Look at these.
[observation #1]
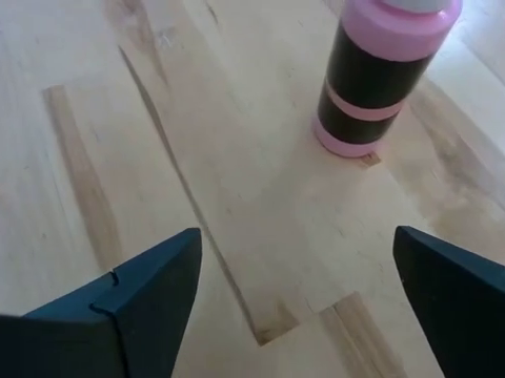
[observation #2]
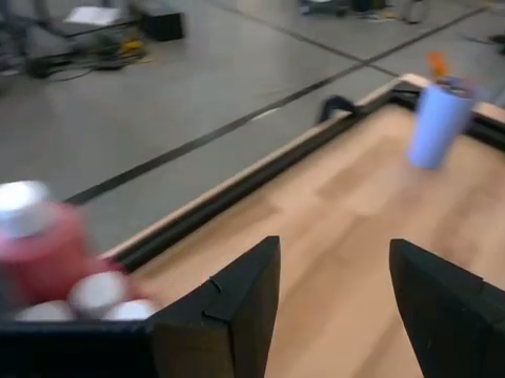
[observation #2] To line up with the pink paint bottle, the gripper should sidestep left.
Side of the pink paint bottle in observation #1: right.
